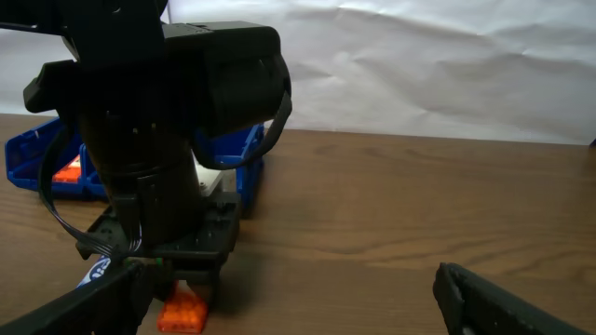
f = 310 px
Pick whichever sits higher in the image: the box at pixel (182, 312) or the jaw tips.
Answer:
the jaw tips
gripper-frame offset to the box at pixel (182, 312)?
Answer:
left 9.7 cm / down 14.9 cm / forward 9.1 cm
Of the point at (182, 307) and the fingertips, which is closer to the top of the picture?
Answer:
the fingertips
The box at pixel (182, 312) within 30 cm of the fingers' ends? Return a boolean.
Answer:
true
